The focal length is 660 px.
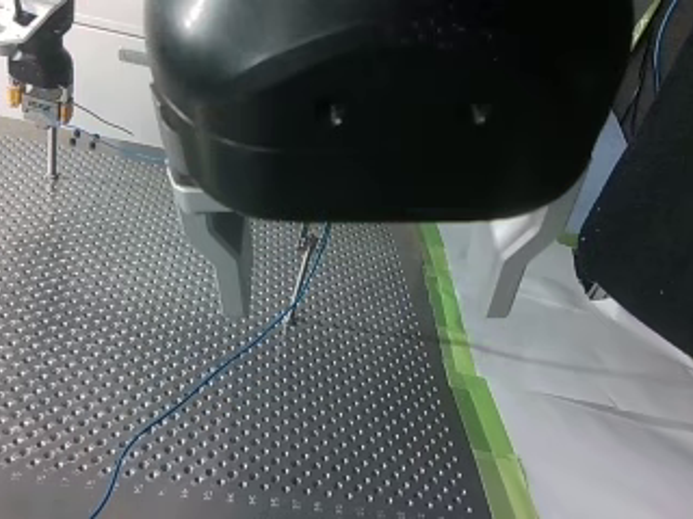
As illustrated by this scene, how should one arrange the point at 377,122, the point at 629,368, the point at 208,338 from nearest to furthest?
the point at 377,122 → the point at 208,338 → the point at 629,368

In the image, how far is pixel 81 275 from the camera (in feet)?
2.50

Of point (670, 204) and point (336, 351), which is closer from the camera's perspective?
point (336, 351)

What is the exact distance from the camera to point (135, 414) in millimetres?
618

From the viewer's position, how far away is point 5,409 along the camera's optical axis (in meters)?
0.58

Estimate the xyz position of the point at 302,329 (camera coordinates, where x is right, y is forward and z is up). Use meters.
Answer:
(-0.054, 0.793, -0.085)

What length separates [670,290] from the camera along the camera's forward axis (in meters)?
1.03

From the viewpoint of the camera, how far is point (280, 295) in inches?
32.92

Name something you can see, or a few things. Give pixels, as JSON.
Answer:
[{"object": "clip post", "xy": [306, 264]}]

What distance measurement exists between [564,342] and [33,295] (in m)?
0.70

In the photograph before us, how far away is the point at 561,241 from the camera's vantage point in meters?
1.22

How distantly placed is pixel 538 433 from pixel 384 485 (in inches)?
8.81

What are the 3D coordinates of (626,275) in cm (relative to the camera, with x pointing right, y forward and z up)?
(44.9, 108.4, -2.7)

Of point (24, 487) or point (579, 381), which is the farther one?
point (579, 381)

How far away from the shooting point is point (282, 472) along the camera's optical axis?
610mm

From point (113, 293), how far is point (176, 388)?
16.5 cm

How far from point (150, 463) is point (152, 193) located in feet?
1.59

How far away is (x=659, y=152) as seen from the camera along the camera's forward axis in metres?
1.04
